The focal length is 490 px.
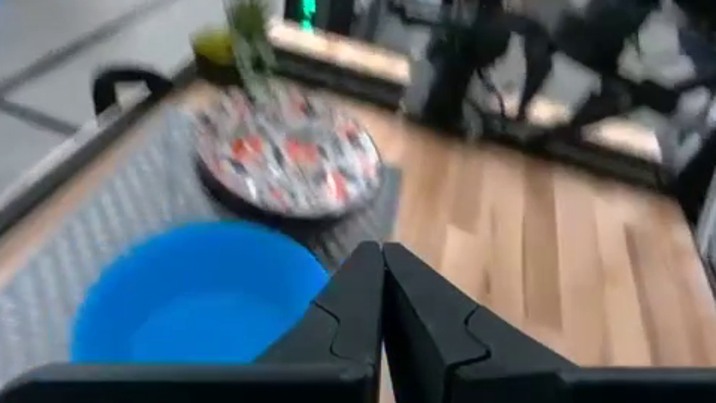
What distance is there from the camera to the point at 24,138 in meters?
1.806

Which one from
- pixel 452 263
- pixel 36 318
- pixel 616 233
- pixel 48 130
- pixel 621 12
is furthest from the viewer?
pixel 48 130

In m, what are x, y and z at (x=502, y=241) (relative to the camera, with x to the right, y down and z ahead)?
(0.172, 0.047, 0.585)

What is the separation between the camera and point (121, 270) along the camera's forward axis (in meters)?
0.235

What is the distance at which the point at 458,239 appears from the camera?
0.572 m

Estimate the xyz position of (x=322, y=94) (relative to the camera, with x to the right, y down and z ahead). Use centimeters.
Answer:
(-5.6, -16.5, 74.0)

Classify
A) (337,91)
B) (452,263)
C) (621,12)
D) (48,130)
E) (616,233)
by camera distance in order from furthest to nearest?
(48,130), (337,91), (616,233), (452,263), (621,12)

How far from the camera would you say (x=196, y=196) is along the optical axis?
1.169 feet

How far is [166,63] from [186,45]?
21.7cm

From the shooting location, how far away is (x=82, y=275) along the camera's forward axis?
290 mm

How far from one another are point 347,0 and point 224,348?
6.671ft

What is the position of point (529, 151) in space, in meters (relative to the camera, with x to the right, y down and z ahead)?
(0.261, -0.076, 0.741)

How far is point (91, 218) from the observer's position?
0.323m

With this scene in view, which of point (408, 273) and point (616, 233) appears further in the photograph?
point (616, 233)

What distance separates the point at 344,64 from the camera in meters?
0.793

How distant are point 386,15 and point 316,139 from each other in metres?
2.713

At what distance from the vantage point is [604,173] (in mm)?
734

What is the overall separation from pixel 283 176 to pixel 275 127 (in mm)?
37

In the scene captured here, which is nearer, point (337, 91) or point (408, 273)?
point (408, 273)

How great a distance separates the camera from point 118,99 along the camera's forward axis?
63.7cm

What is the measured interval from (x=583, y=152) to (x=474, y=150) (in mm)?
177

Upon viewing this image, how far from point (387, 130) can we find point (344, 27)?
163.9 centimetres
